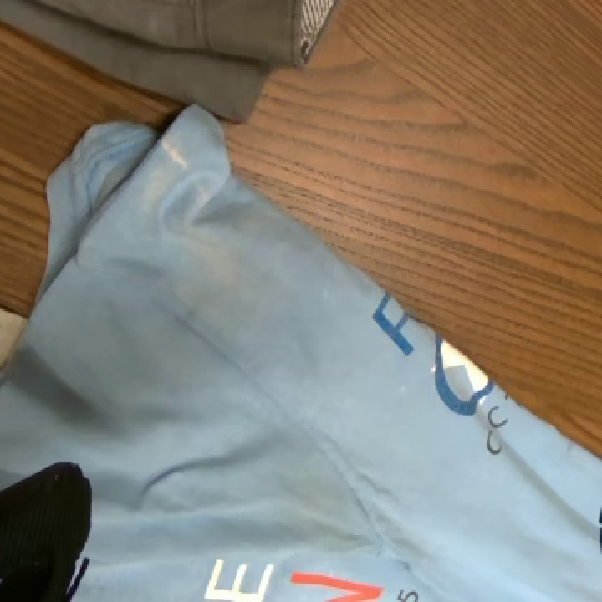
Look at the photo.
How do I reposition the tool tip sideways and up or down so it's aimed at the grey garment at (216, 82)? Roughly 56mm to the left and 55mm up.
Does the cloth at (316, 462) sit on the left-hand side of the gripper in this picture? True or false? true
How far is the cloth at (316, 462) beyond where the jaws currently end, along the gripper axis? About 159mm, forward only.
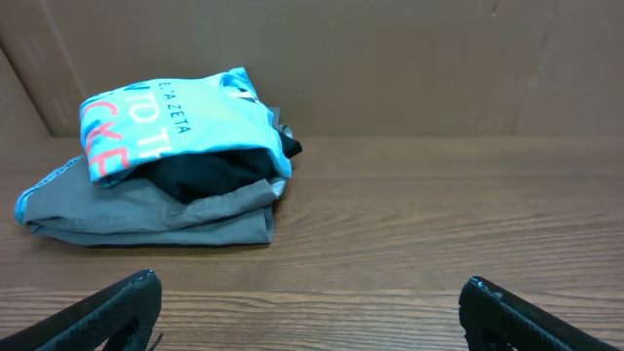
Does the cloth at (159, 118) sit on the left-hand side of the gripper in this picture? True or false? true
How far is the cloth at (159, 118) beyond where the jaws currently end, along the gripper axis? About 283mm, forward only.
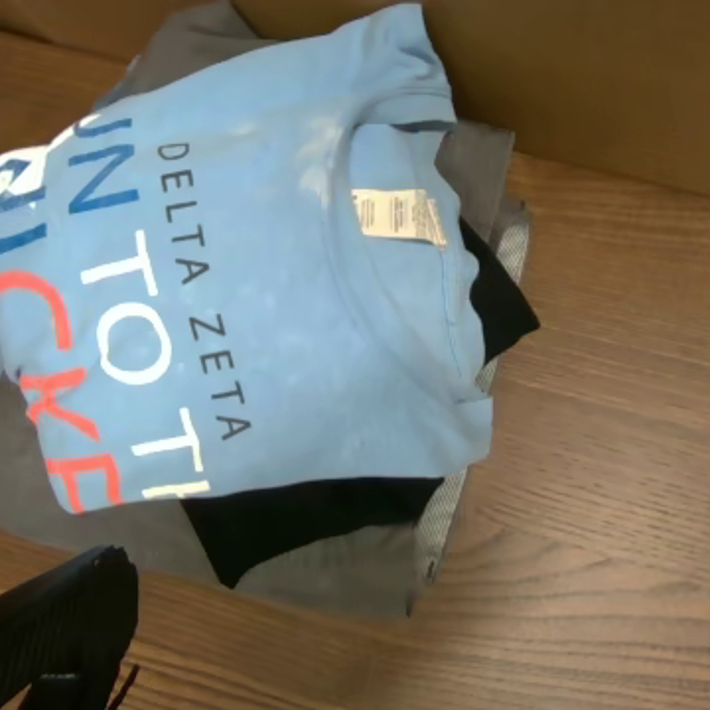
Does the grey garment at (348, 574) sit on the left-hand side of the gripper in this picture? True or false? true
How far is the grey garment at (348, 574) beyond where the jaws currently end, along the gripper axis? About 180mm, forward only.
